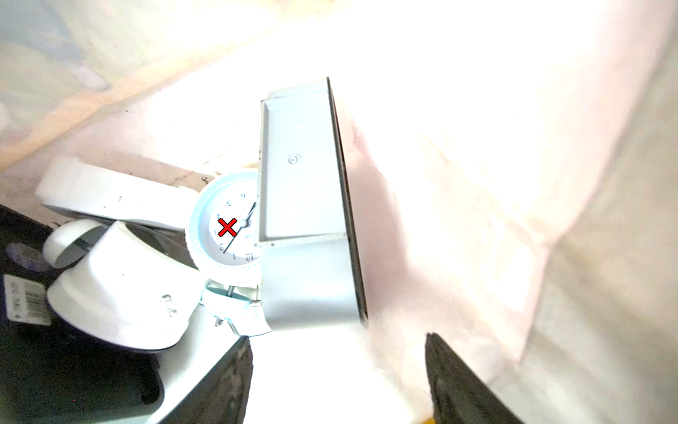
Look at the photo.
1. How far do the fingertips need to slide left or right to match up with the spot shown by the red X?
Left: 0.082 m.
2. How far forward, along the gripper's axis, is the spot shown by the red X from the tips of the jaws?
About 0.090 m.
